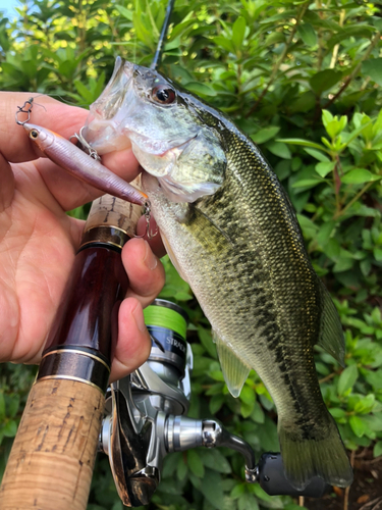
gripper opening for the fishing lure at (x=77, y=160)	0.4 inches
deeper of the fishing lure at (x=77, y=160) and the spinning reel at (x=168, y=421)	The spinning reel
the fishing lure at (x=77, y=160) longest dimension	2.5 inches
